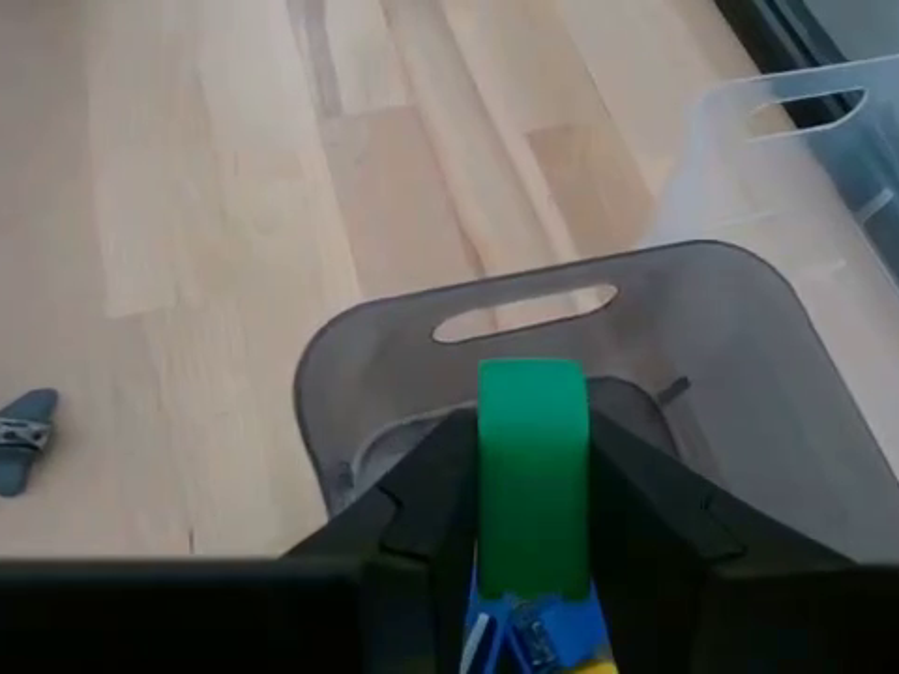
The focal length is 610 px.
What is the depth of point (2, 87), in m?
0.26
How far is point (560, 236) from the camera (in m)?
0.27
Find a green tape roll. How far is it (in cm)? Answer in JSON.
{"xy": [534, 403], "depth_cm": 9.4}
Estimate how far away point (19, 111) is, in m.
0.26
